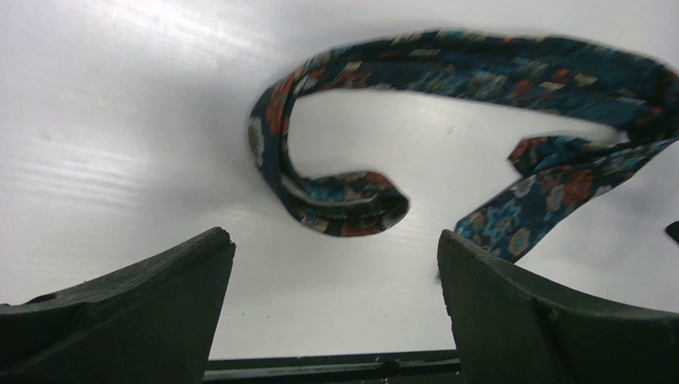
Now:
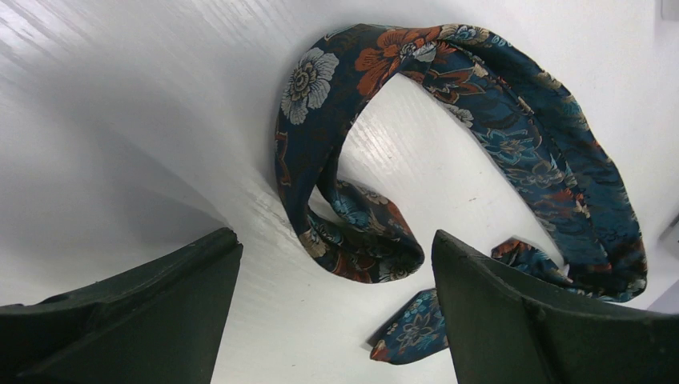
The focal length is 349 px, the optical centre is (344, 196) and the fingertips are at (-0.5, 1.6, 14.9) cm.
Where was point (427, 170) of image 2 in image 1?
[392, 134]
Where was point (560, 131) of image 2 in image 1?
[473, 51]
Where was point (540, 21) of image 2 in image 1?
out of view
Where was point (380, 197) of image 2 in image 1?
[360, 173]
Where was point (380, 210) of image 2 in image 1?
[358, 182]
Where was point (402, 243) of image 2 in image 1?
[391, 195]
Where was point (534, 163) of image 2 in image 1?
[466, 84]
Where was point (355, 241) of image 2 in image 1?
[359, 209]
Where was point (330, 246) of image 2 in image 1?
[332, 221]
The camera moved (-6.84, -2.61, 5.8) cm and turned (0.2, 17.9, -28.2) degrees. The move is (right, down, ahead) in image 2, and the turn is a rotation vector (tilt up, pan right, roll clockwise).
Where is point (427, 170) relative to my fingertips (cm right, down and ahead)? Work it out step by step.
In image 1: (392, 134)
Lens distortion: small
With the camera's turn undone = (392, 134) rotated by (-0.2, -17.9, 28.2) degrees = (310, 139)
Parallax in x = 310 − 427 = -117 px
Pixels from centre = 310 − 344 = -34 px
Depth = (focal length × move right − pixels from centre × move ahead) ÷ parallax = (349 × (-6.84) − (-34) × 5.8) ÷ (-117) = (-2387.16 − (-197.2)) ÷ (-117) = -2189.96 ÷ (-117) = 18.7 cm
Right of the camera = (x − centre x) × depth ÷ focal length = (427 − 344) × 18.7 ÷ 349 = 4.4 cm
Down from the camera = (y − centre y) × depth ÷ focal length = (170 − 196) × 18.7 ÷ 349 = -1.4 cm
Offset = (right, down, depth) − fingertips = (4.4, -1.4, 18.7) − (-0.5, 1.6, 14.9) = (4.9, -3.0, 3.8) cm
Would closing now pinch that exact spot? no
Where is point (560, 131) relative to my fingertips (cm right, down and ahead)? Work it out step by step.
In image 1: (473, 51)
Lens distortion: small
With the camera's turn undone = (473, 51) rotated by (-0.2, -17.9, 28.2) degrees = (410, 111)
Parallax in x = 410 − 560 = -150 px
Pixels from centre = 410 − 344 = 66 px
Depth = (focal length × move right − pixels from centre × move ahead) ÷ parallax = (349 × (-6.84) − 66 × 5.8) ÷ (-150) = (-2387.16 − 382.8) ÷ (-150) = -2769.96 ÷ (-150) = 18.5 cm
Right of the camera ≈ 11.6 cm
Down from the camera ≈ -3.5 cm
Offset = (right, down, depth) − fingertips = (11.6, -3.5, 18.5) − (-0.5, 1.6, 14.9) = (12.1, -5.1, 3.6) cm
Would closing now pinch that exact spot? no
